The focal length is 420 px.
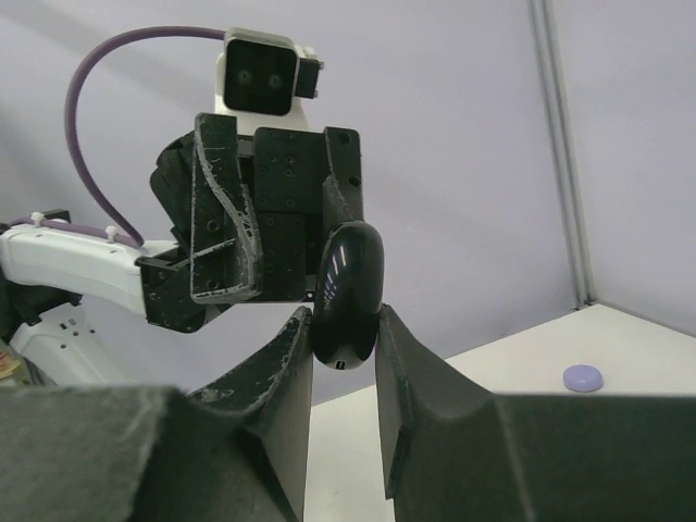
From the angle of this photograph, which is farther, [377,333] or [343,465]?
[343,465]

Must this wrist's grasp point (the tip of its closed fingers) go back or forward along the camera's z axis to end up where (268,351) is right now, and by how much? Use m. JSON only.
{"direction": "back", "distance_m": 0.049}

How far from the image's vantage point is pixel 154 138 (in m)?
0.667

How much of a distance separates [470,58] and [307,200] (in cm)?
65.4

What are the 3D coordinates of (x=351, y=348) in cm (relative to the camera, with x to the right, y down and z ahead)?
(0.1, 2.6, 12.9)

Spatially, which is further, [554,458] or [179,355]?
[179,355]

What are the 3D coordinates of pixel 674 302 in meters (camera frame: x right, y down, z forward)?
(0.527, 0.063, 0.679)

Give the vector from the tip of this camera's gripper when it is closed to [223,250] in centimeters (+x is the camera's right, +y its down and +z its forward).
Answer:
(-6.2, -2.4, 6.4)

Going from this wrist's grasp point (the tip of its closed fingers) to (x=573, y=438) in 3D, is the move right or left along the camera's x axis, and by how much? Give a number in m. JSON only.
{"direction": "right", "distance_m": 0.018}

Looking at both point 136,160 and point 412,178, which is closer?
point 136,160

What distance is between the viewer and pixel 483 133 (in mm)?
786

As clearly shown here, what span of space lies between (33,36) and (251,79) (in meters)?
0.598

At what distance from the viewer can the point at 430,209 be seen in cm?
79.8

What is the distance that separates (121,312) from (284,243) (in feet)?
2.039

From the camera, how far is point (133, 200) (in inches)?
26.85

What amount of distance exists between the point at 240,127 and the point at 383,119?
54.2 cm

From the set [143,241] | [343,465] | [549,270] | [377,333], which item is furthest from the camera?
[549,270]

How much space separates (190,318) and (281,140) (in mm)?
168

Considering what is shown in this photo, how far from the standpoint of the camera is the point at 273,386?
3.09 inches

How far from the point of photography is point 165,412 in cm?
3.4

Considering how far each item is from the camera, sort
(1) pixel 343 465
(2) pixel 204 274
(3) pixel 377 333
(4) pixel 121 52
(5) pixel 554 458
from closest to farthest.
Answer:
(5) pixel 554 458, (3) pixel 377 333, (2) pixel 204 274, (1) pixel 343 465, (4) pixel 121 52

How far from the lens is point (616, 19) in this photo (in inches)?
24.61

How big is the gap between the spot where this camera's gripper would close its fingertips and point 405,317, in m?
0.700

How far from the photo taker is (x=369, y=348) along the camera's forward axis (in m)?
0.133

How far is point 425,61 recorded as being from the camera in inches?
29.05

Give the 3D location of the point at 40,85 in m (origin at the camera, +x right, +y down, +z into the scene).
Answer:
(-0.466, -0.270, 0.632)

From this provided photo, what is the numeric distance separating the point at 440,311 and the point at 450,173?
0.887ft
